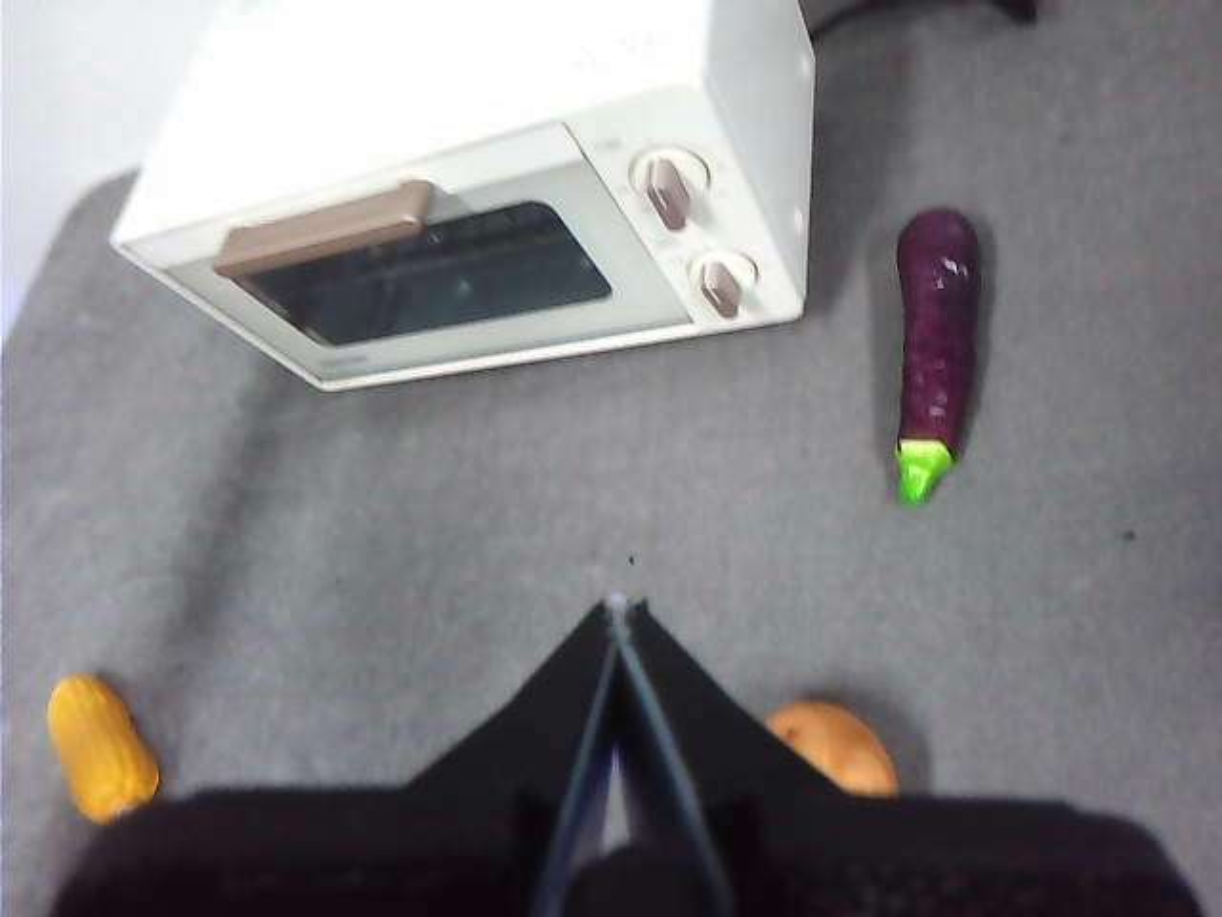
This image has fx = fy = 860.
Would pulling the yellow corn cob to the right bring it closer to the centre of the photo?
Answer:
Yes
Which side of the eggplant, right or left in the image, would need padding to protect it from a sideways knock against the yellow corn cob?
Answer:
Left
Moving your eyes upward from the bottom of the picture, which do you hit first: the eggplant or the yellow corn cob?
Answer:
The yellow corn cob
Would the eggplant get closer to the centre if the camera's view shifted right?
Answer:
Yes
